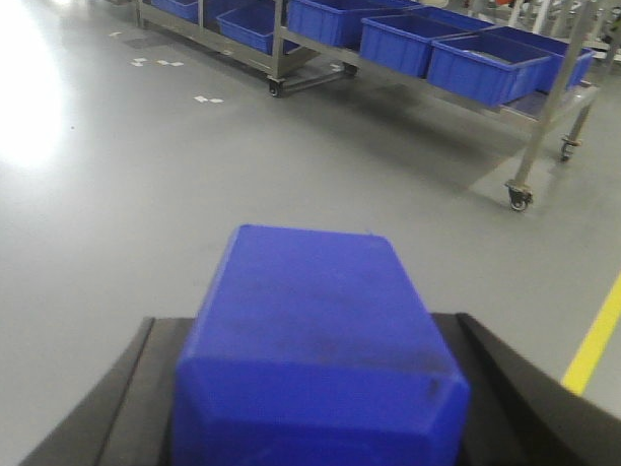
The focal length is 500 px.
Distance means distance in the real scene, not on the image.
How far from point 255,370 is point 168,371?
0.03m

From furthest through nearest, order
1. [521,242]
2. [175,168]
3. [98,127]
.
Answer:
1. [98,127]
2. [175,168]
3. [521,242]

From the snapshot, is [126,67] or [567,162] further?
[126,67]

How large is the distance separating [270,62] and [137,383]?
2.84 meters

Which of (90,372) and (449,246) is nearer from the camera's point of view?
(90,372)

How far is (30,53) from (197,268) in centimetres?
213.8

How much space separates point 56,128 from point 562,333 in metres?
2.13

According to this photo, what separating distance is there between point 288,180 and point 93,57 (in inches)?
65.90

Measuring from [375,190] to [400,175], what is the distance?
0.20 meters

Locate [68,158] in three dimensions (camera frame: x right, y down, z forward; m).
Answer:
(-0.969, -0.298, 1.991)

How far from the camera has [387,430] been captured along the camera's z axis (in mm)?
72

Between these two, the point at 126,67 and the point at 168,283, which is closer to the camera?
the point at 168,283

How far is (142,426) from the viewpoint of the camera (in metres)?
0.08

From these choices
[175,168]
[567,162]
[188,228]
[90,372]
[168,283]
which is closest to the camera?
[90,372]

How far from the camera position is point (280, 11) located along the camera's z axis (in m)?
2.52

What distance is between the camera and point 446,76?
79.14 inches

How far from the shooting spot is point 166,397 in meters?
0.09

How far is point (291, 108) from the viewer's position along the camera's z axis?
8.737 ft

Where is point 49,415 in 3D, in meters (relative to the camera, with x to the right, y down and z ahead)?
(-0.579, 0.404, 1.126)

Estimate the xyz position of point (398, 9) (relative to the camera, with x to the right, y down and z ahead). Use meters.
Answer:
(0.443, -1.131, 2.500)

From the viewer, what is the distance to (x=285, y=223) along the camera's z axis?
1.81 meters

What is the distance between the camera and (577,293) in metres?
1.70

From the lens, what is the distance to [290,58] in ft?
9.04
